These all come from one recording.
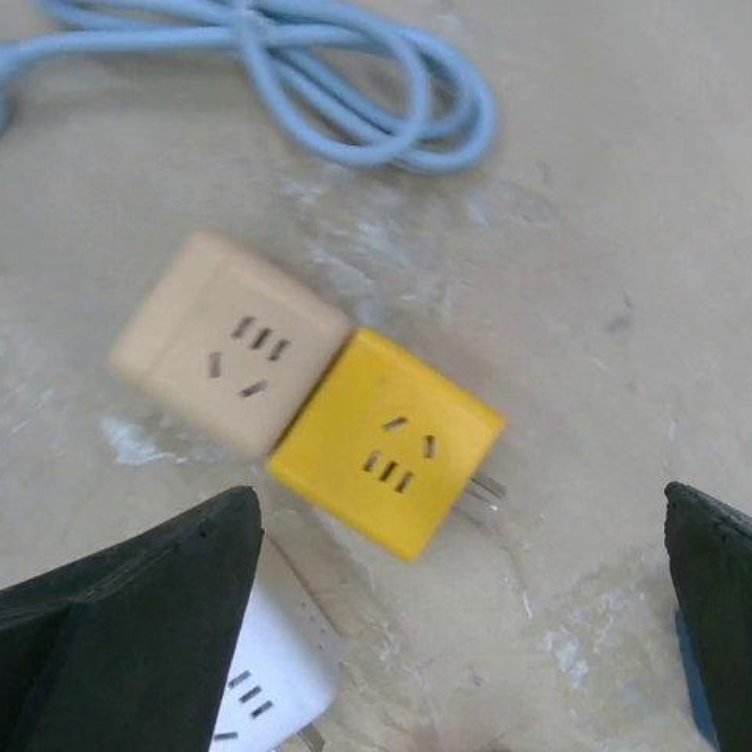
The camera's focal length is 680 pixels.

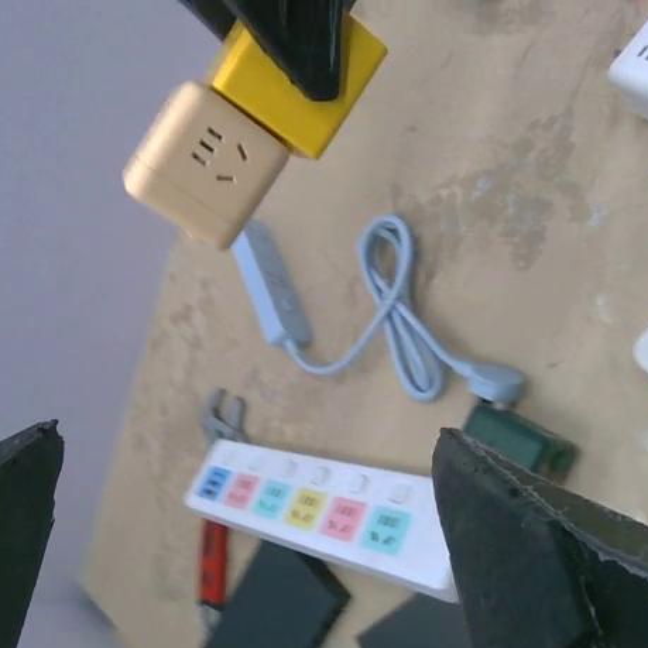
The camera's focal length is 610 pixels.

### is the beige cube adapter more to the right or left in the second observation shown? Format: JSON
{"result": "left"}

